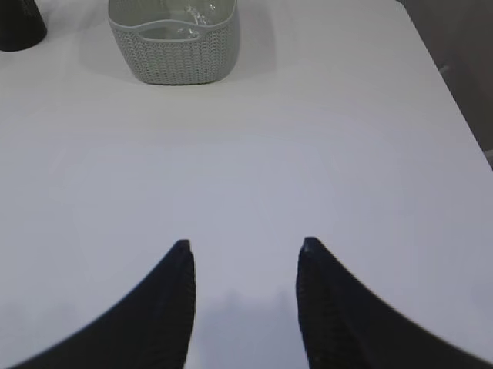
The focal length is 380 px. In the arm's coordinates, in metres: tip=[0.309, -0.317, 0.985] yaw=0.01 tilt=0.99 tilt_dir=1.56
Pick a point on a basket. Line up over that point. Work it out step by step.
Basket: at (173, 58)
Going straight down, the gripper lands at: (230, 347)
Gap right in the picture ~ -0.070 m
Gap up in the picture ~ 0.314 m
Picture right, in the arm's axes = (cos(yaw), sin(yaw)) = (cos(0.01), sin(0.01)) = (1.000, 0.010)
Picture up, in the arm's axes = (-sin(yaw), cos(yaw)) = (-0.010, 1.000)
Move = gap right * picture right + gap up * picture up = -0.070 * (1.000, 0.010) + 0.314 * (-0.010, 1.000) = (-0.073, 0.313) m
New position = tip + move = (0.309, -0.317) + (-0.073, 0.313) = (0.236, -0.004) m
Length of the move = sqrt((-0.073)**2 + 0.313**2) = 0.321 m
Lined up already (within 0.02 m)? 0.321 >= 0.02, so no
